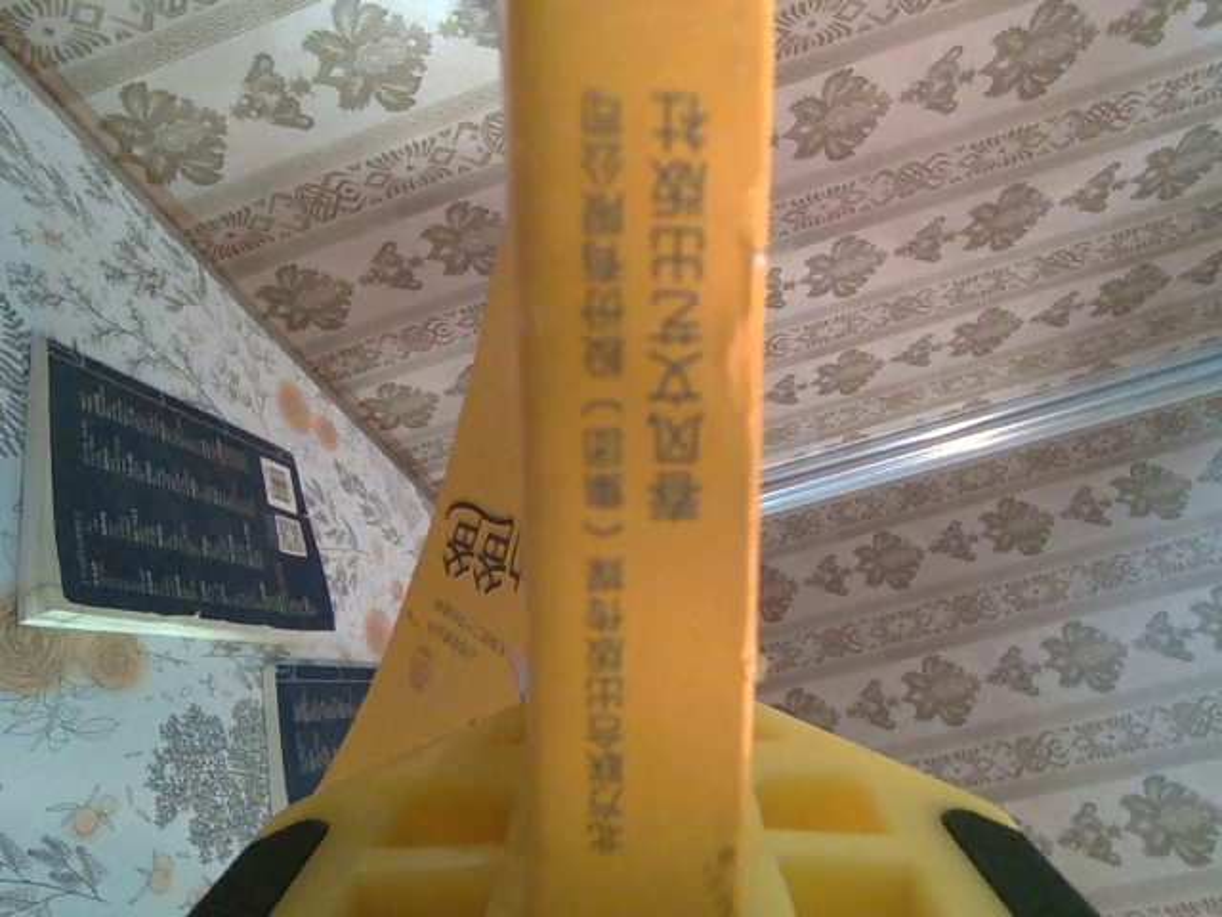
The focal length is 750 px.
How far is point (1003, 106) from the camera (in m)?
0.521
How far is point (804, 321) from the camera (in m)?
0.670
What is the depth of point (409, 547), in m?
0.664
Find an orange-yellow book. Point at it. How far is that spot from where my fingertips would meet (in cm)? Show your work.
Where the fingertips would meet: at (631, 732), depth ≈ 9.4 cm
Orange-yellow book: at (638, 96), depth ≈ 4.6 cm
Ahead = object depth - fingertip depth = 4.6 - 9.4 = -4.8 cm
Right of the fingertips ≈ 0.0 cm
Down from the fingertips ≈ -5.7 cm
Total distance = sqrt(ahead^2 + right^2 + down^2) = sqrt((-4.8)^2 + 0.0^2 + (-5.7)^2) = 7.5 cm
